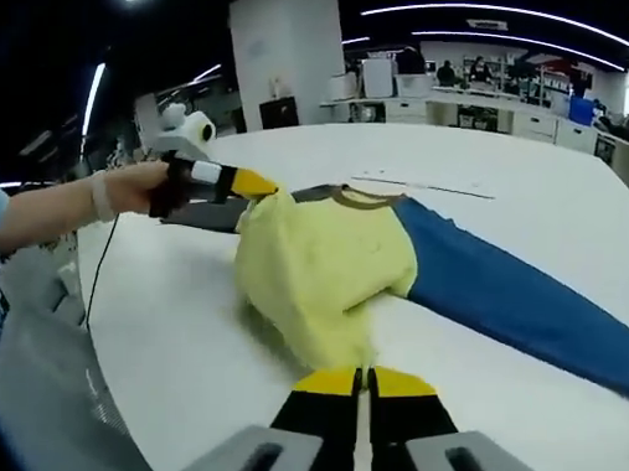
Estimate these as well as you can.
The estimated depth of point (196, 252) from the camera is 412 mm.
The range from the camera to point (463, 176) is 463 mm.
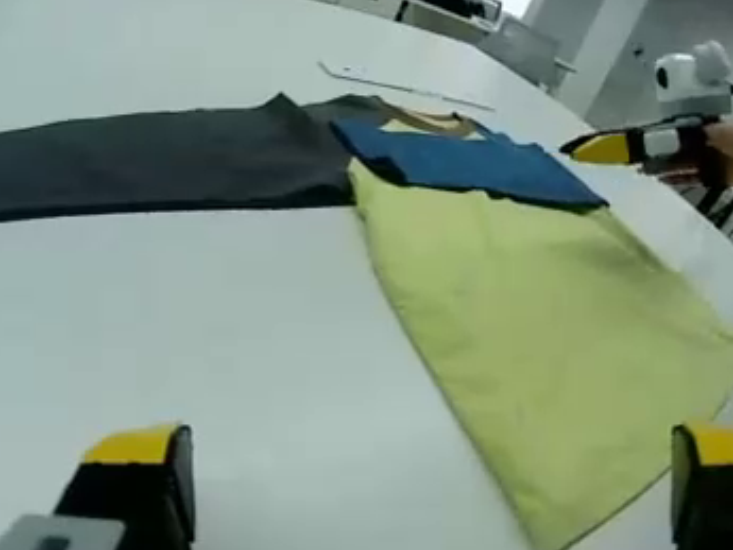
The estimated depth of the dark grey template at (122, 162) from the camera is 242 mm.
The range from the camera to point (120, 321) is 167 mm.
